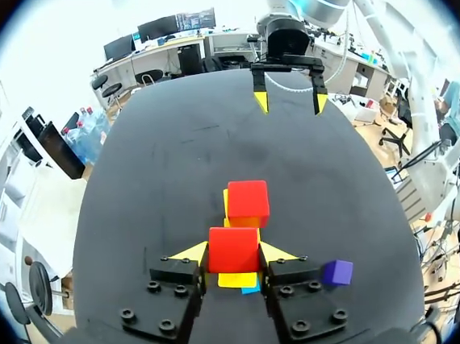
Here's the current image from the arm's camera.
**Question:** Give an estimate of the distance between the purple cube located at x=339, y=271 and the red cube located at x=233, y=245. Tell me briefly.
**Answer:** Close to 6.5 inches.

**Question:** Could you figure out which of the red cube located at x=233, y=245 and the purple cube located at x=339, y=271 is farther away? Answer in a sentence.
**Answer:** My answer is the purple cube.

**Question:** How wide is the red cube located at x=233, y=245 where the fingers would close on it? Answer in a sentence.
**Answer:** I'd say 1.2 inches.

